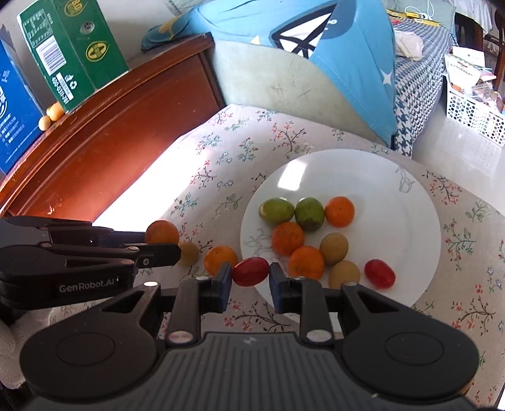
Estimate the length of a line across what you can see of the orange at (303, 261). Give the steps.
Physical size ≈ 3.0 cm
Endpoints: (288, 260), (324, 264)
Apparent size = √((324 - 288)² + (264 - 260)²) = 36 px
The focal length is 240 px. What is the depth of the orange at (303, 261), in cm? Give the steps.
Distance from the camera = focal length × physical size / apparent size = 240 × 3.0 / 36 = 20.0 cm
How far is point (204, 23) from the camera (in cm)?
31.3
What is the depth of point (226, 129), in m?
0.39
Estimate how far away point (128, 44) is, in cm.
50.3
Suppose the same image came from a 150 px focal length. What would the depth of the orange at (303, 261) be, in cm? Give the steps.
Distance from the camera = focal length × physical size / apparent size = 150 × 3.0 / 36 = 12.5 cm
